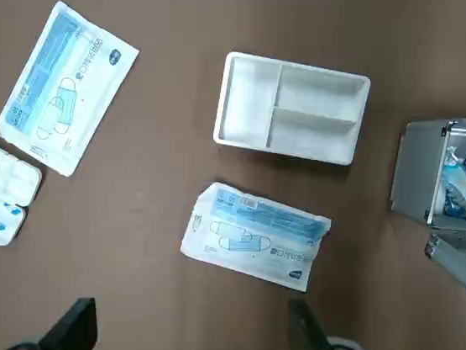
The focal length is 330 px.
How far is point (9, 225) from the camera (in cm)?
57.4
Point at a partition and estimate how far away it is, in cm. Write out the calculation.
Location: (292, 108)
Endpoints: (220, 96), (360, 123)
Size in the image = sqrt((360 - 220)**2 + (123 - 96)**2) = 143 px
Actual size ~ 23.6 cm
Distance from the camera = focal length * actual size / size in the image = 330 * 23.6 / 143 = 54.5 cm
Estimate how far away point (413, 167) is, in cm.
52.1
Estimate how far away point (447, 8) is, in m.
0.533
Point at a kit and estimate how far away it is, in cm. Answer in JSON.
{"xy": [437, 186], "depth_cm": 46.6}
